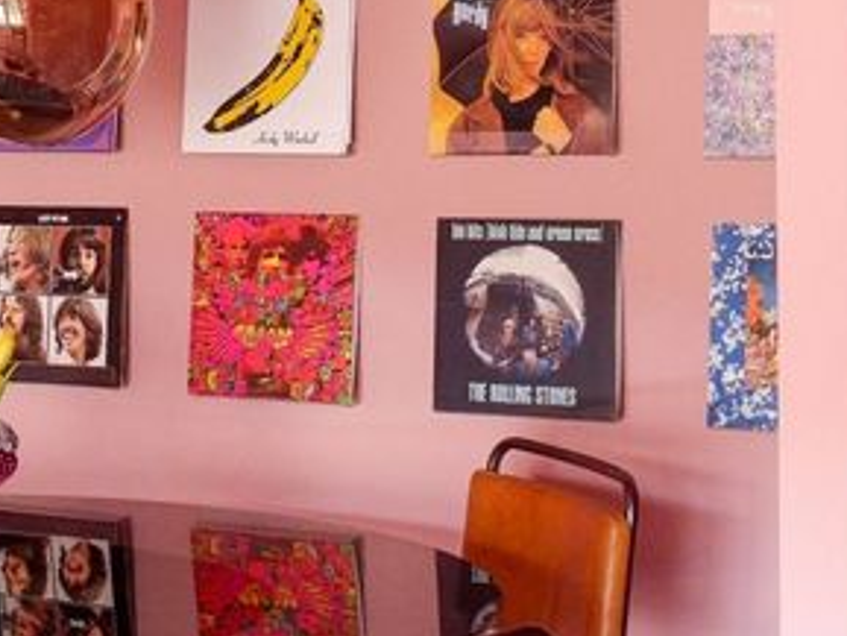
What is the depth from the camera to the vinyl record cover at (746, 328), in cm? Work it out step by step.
Edge pixels: (742, 223), (741, 432)
Actual size across the view ≈ 34.9 cm
Size in pixels = √((742 − 741)² + (432 − 223)²) = 209 px
Focal length ≈ 2320 px
Distance = focal length × actual size ÷ size in pixels = 2320 × 34.9 ÷ 209 = 387.4 cm
